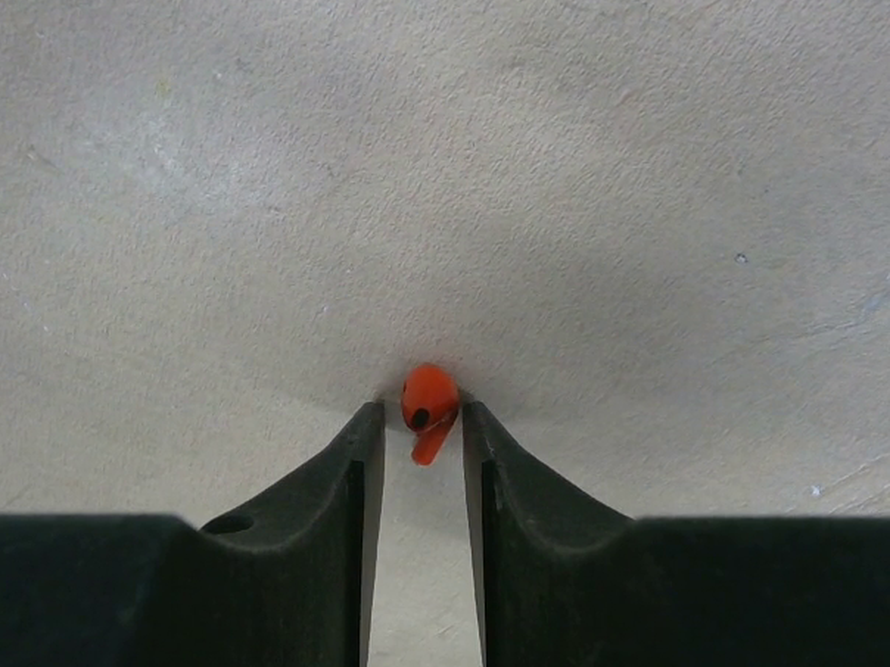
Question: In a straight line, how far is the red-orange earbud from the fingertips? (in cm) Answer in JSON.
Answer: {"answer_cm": 1.2}

